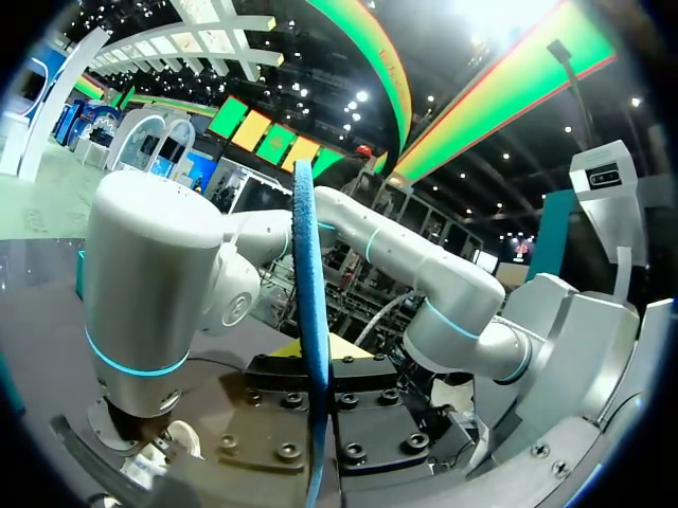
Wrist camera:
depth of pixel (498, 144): 3.76 m.
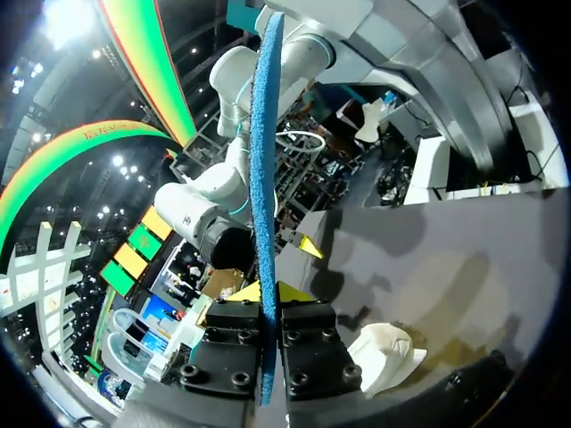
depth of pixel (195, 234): 0.31 m.
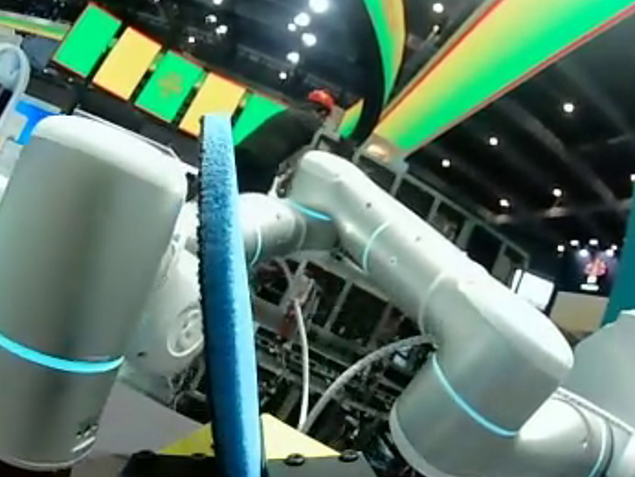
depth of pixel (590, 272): 6.52 m.
